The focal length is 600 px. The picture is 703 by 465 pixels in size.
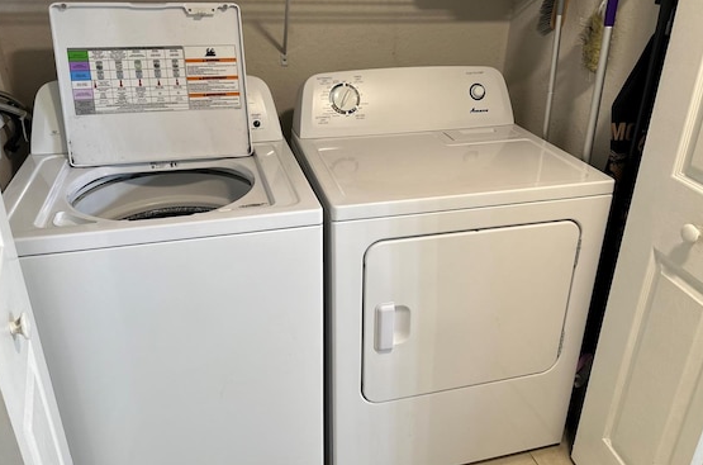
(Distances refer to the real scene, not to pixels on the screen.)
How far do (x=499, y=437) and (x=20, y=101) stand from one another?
1.85m

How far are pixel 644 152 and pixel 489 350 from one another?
0.67m

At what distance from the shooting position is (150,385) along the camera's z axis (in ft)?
4.79

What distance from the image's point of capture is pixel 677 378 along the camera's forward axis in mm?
1388

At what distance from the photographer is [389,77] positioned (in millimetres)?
1950

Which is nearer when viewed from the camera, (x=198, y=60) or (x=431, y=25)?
(x=198, y=60)

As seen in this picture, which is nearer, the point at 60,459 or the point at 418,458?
the point at 60,459

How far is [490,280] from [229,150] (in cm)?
84

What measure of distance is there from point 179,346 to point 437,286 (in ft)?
2.15

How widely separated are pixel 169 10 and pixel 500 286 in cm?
119

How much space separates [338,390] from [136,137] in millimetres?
909

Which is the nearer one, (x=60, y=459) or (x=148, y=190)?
(x=60, y=459)

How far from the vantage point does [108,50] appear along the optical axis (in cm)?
167

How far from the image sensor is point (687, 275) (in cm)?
134

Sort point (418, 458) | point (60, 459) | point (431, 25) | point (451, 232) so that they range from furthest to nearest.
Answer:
1. point (431, 25)
2. point (418, 458)
3. point (451, 232)
4. point (60, 459)

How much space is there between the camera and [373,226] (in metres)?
1.43

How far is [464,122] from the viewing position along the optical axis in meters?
2.00

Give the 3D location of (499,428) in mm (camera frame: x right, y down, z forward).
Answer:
(461, 610, 1841)

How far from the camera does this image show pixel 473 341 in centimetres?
166

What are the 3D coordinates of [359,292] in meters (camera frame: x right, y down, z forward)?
(0.02, 0.15, 1.49)

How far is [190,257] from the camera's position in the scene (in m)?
1.34

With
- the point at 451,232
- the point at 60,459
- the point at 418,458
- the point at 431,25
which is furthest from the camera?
the point at 431,25

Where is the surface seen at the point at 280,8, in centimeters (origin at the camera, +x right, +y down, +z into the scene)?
(-24, -77, 206)
